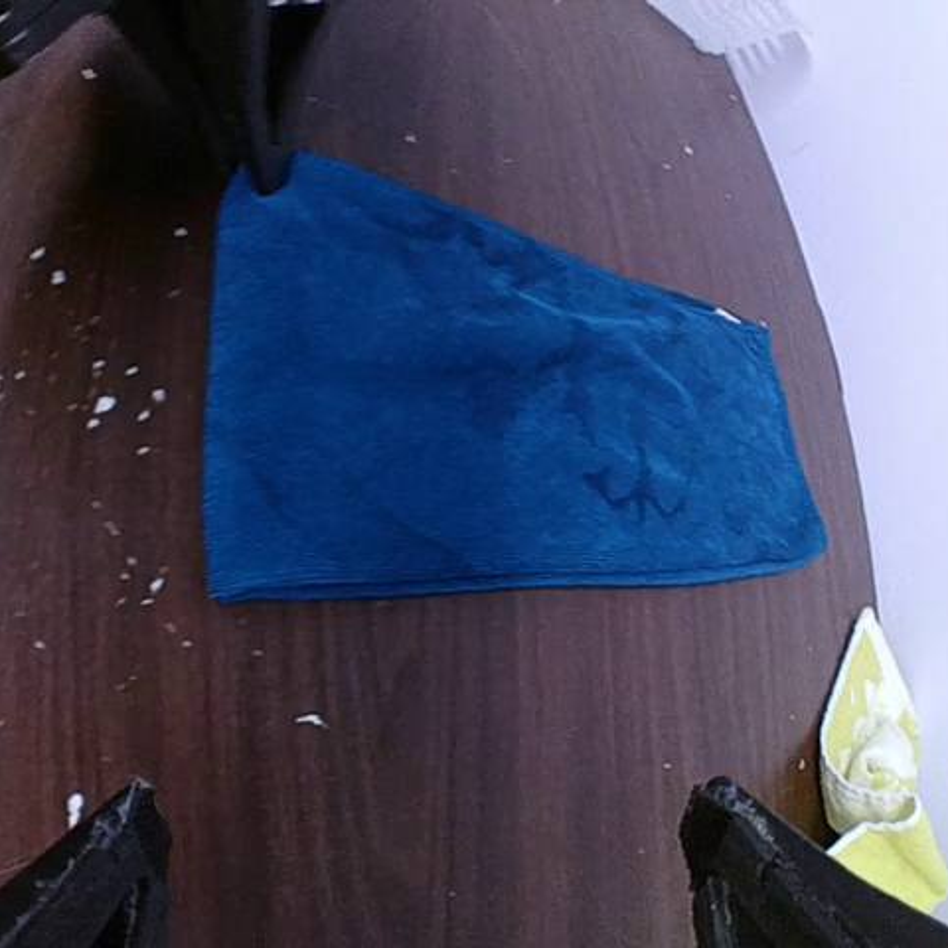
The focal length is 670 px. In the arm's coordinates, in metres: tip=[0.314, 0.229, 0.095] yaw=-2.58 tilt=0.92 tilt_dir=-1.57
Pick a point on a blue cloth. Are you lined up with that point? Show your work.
Blue cloth: pixel (455, 409)
Going straight down, the gripper lands at: (239, 768)
Gap right in the image ≈ 0.063 m
Gap up in the image ≈ 0.110 m
Image right, in the arm's axes = (cos(yaw), sin(yaw)) = (cos(-2.58), sin(-2.58)) = (-0.846, -0.533)
Image up, in the arm's axes = (-sin(yaw), cos(yaw)) = (0.533, -0.846)
Move = gap right × image right + gap up × image up = 0.063 × (-0.846, -0.533) + 0.110 × (0.533, -0.846) = (0.005, -0.127) m
Goal = tip + move = (0.314, 0.229) + (0.005, -0.127) = (0.319, 0.102) m
Distance to move = √(0.005² + (-0.127)²) = 0.127 m
Lined up (within 0.02 m)? 0.127 ≥ 0.02, so no
